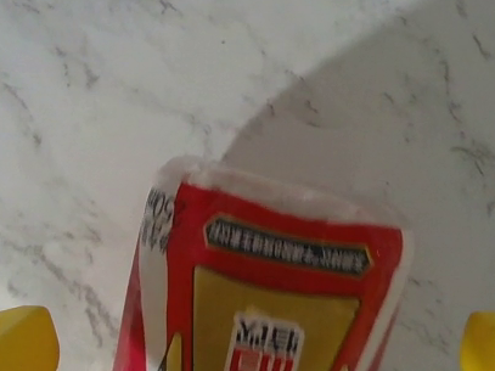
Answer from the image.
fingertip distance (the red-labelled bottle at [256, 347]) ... 7 millimeters.
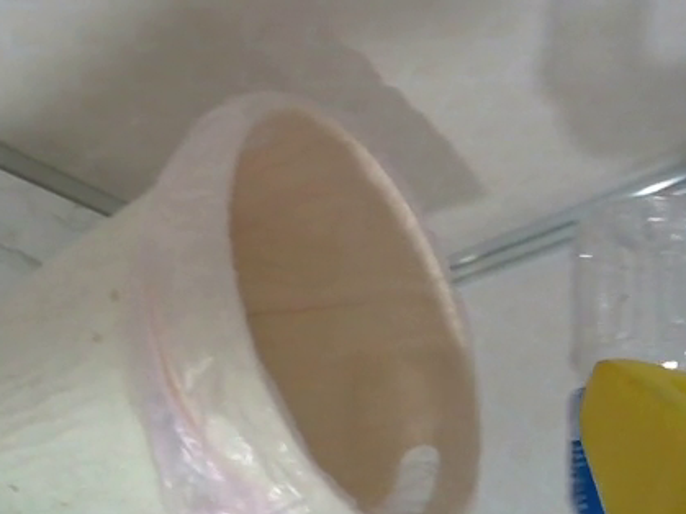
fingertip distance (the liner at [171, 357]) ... 205 millimeters.
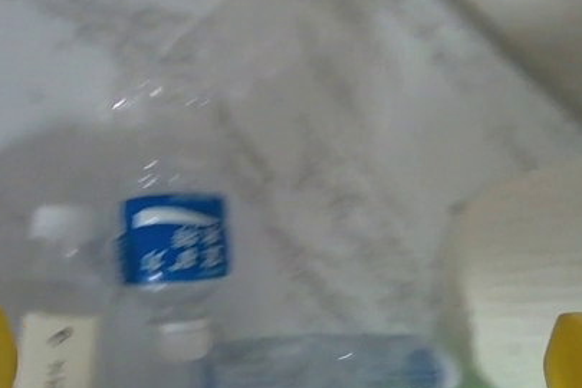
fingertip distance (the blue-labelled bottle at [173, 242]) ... 204 millimeters.
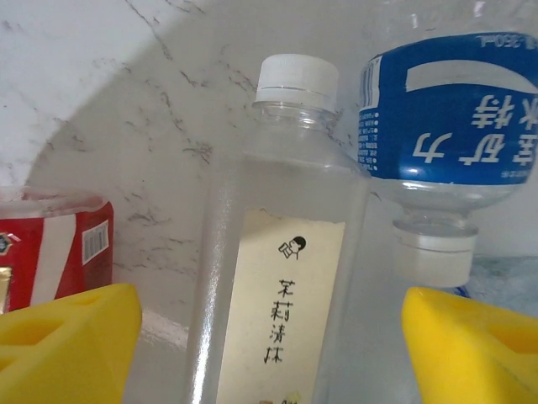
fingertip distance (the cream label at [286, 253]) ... 17 millimeters.
